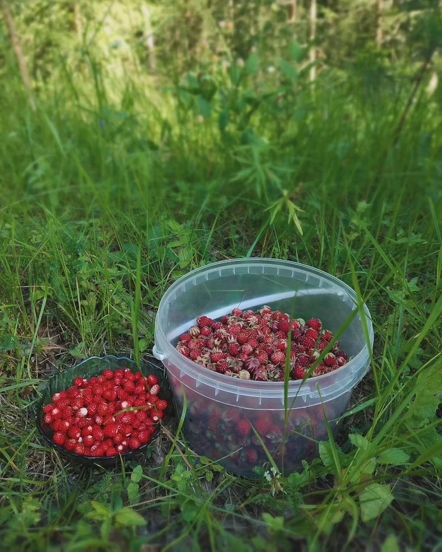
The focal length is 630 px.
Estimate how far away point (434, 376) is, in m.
0.54
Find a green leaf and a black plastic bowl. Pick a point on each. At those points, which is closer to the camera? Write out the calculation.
Green leaf: at (374, 501), depth: about 48.3 cm
Black plastic bowl: at (96, 371), depth: about 62.4 cm
Depths: 48.3 < 62.4
Answer: green leaf
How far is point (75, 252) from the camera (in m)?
0.66
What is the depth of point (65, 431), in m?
0.56
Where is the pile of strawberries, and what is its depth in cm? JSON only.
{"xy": [261, 345], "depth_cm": 59.1}
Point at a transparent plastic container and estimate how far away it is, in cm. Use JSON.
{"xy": [252, 395], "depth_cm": 51.6}
